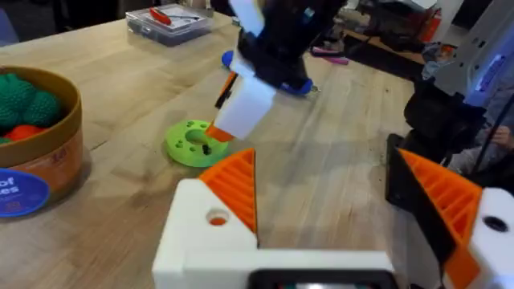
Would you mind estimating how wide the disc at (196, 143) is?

The width of the disc at (196, 143) is 8.7cm.

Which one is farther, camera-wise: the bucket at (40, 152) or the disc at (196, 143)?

Between the disc at (196, 143) and the bucket at (40, 152), the one that lies farther from the camera is the disc.

